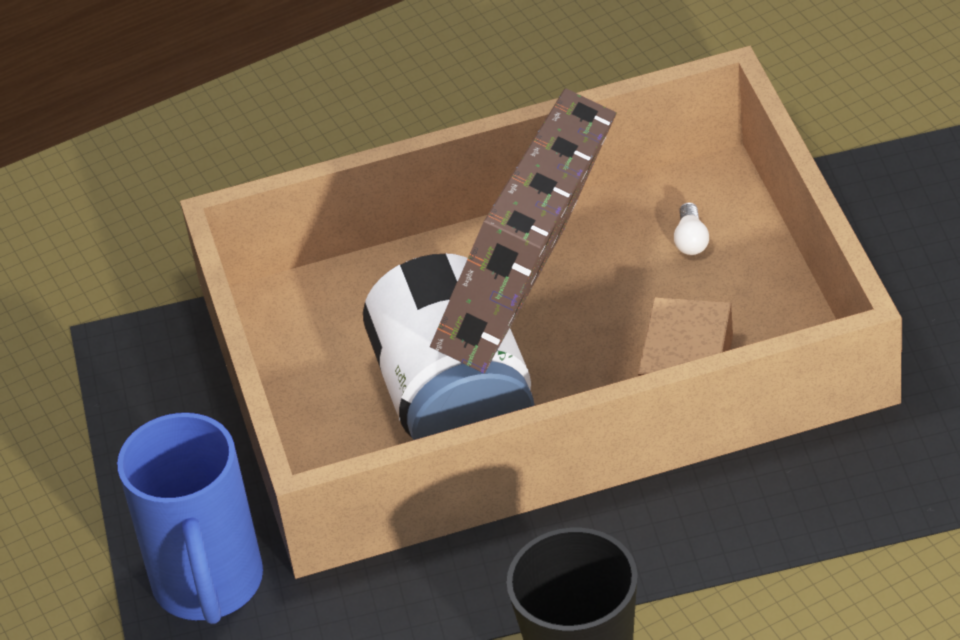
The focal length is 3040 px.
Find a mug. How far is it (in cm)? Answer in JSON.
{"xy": [198, 528], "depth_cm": 170.0}
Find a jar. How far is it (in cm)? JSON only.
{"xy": [426, 372], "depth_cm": 178.4}
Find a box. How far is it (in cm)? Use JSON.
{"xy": [522, 230], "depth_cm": 172.2}
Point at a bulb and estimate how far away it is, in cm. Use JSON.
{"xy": [690, 231], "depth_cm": 191.8}
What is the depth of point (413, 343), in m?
1.799
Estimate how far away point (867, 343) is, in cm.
178.7
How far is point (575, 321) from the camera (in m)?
1.903
